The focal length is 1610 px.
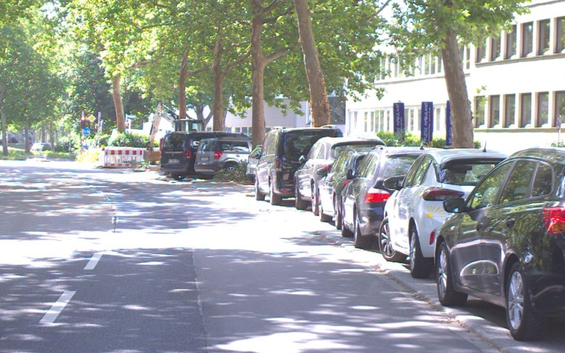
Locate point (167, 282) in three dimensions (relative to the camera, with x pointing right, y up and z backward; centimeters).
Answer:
(-125, -114, -1750)

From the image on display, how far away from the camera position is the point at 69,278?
18.0m

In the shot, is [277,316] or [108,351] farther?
[277,316]

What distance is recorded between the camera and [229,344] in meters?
12.0

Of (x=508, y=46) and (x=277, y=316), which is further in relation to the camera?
(x=508, y=46)

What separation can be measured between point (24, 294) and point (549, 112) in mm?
49931

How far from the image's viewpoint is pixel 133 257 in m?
21.4

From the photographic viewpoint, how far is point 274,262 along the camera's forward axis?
802 inches

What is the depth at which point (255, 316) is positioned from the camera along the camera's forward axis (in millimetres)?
14105

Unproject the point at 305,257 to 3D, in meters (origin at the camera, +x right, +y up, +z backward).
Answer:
(0.29, -1.06, -21.17)

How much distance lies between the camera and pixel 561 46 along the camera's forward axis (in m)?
67.8

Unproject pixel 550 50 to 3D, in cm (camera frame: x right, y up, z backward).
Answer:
(1065, 497, -6415)

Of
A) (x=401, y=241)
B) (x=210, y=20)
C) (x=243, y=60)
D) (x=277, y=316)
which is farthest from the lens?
(x=243, y=60)

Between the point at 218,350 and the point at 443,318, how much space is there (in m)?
2.76

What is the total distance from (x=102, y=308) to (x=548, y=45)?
51583 mm

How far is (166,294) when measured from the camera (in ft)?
54.6

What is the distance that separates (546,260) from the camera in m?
11.8

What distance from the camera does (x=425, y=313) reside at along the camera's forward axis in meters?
14.3

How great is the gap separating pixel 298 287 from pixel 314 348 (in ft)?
16.0

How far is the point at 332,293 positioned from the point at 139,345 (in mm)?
4556

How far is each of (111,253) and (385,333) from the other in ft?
33.7

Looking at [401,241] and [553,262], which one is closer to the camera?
[553,262]

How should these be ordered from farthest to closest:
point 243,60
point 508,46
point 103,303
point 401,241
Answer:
point 243,60 > point 508,46 > point 401,241 > point 103,303
